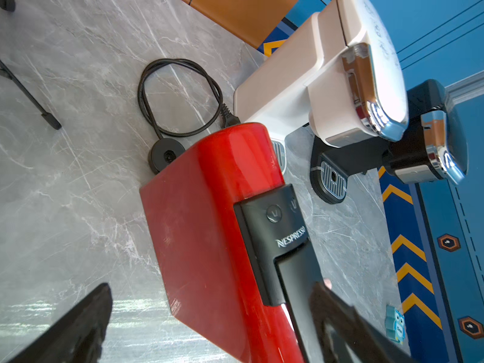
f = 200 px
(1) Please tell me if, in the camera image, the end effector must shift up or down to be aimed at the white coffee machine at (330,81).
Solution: up
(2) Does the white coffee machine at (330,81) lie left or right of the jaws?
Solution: right
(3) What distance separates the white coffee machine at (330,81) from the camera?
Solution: roughly 270 mm
